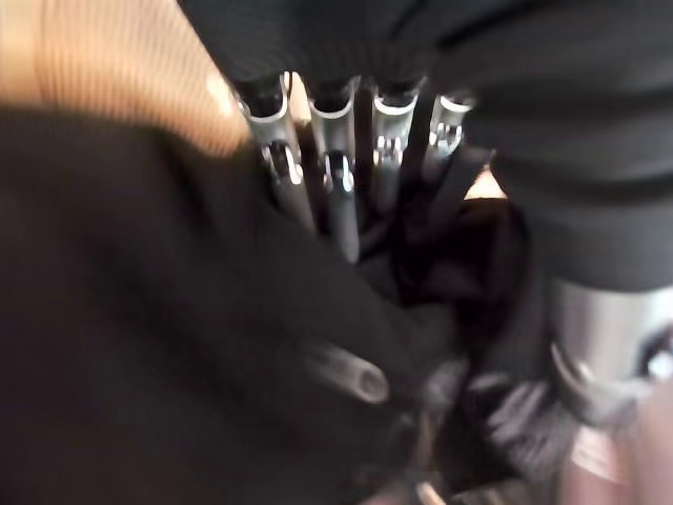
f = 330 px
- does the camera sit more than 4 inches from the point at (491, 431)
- yes
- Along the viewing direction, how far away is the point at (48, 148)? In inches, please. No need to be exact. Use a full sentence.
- In camera coordinates, the point at (48, 148) has a depth of 4 inches.
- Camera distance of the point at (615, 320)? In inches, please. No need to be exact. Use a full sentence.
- Seen from the camera, the point at (615, 320) lies at a depth of 4 inches.
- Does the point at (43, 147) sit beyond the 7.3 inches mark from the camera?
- no
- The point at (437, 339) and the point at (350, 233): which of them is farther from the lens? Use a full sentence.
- Out of the point at (437, 339) and the point at (350, 233), the one further from the camera is the point at (437, 339).
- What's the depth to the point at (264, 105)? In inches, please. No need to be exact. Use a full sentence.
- Relative to the camera, the point at (264, 105) sits at a depth of 4 inches.
